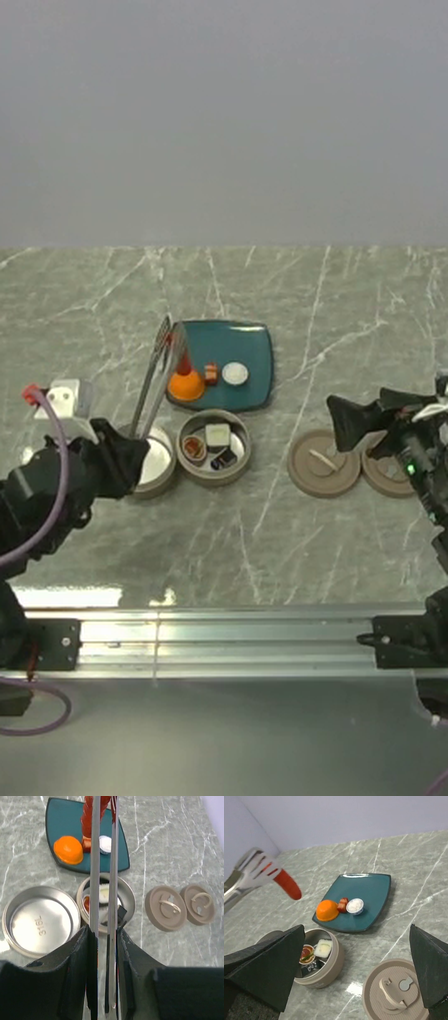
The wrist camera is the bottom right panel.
From the fingertips, how far forward (along the gripper axis) is the red sausage @ (288, 885)? Measure in cm. Roughly is fine. Say it as you would aloud. -> Seventeen centimetres
The red sausage @ (288, 885): left or right of the hand? -> Left
